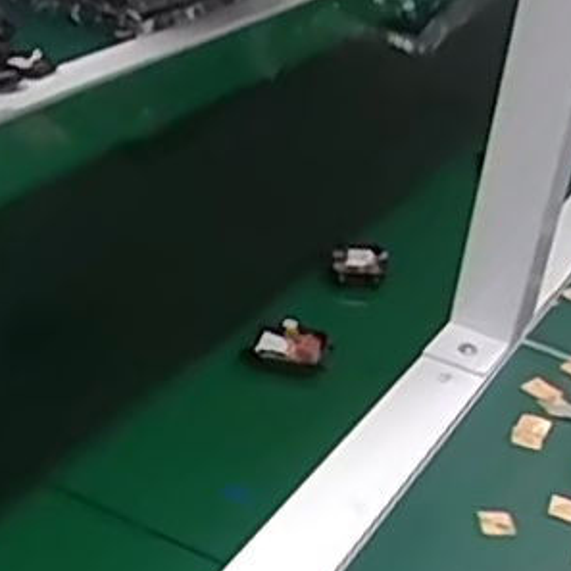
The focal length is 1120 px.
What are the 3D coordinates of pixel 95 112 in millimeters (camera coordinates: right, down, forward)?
(-208, -189, 1238)

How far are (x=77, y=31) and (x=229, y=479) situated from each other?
0.751 m

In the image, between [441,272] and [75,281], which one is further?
[75,281]

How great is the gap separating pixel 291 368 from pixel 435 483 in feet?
0.397

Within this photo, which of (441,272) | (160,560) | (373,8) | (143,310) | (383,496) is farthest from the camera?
(373,8)

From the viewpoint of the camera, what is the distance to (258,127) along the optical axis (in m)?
0.985

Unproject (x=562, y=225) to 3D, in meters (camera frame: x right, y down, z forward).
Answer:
(0.199, -0.043, 0.808)

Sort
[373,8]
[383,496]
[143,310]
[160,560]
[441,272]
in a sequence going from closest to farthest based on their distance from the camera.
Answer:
[160,560], [383,496], [441,272], [143,310], [373,8]

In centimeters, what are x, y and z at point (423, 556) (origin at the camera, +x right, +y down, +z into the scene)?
(6.2, 12.1, 49.5)

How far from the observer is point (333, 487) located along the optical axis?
61.0cm

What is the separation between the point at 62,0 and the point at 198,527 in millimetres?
788

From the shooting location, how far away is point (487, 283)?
3.316ft

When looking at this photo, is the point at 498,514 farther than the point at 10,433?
No

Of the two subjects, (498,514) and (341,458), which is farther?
(341,458)

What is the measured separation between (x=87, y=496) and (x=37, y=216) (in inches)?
13.75

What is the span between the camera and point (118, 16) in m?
1.137

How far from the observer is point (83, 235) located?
81.6cm

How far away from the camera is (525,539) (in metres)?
0.524

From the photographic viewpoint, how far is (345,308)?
69.9cm

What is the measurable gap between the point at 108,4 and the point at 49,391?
44.1 cm

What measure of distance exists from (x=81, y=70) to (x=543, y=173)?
0.410 m

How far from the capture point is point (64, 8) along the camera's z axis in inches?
45.63

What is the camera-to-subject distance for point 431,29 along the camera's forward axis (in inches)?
79.44
